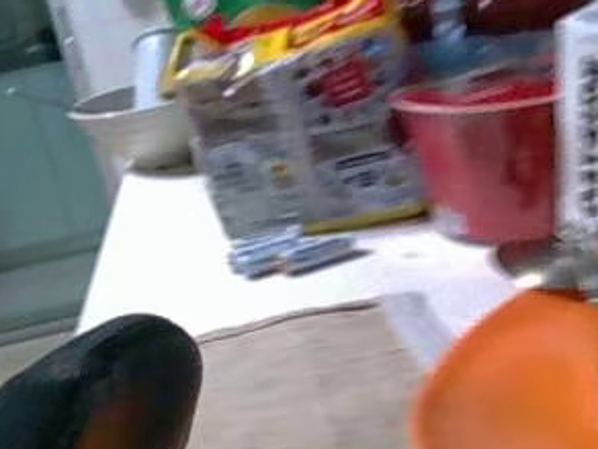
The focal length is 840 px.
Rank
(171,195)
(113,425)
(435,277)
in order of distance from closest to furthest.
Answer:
1. (113,425)
2. (435,277)
3. (171,195)

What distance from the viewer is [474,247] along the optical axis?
46.9 centimetres

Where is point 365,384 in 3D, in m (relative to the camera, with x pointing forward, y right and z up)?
(0.352, 0.029, -0.068)

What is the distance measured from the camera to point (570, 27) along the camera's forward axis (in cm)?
38.5

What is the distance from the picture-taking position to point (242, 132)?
518mm

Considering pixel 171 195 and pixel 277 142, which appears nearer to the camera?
pixel 277 142

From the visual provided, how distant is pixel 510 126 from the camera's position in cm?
42.4

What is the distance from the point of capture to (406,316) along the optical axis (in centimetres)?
40.3

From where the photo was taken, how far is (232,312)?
17.73 inches

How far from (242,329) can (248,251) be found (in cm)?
8.8

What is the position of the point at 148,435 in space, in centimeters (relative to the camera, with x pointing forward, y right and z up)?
(8.9, -1.6, -2.3)

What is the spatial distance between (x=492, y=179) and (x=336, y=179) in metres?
0.11

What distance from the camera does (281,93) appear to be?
505 millimetres

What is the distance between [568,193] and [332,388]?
0.17 meters

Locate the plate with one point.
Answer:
(549, 439)

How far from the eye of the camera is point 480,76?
0.48m

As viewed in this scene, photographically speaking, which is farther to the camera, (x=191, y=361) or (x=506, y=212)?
(x=506, y=212)

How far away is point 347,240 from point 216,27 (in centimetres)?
16.8
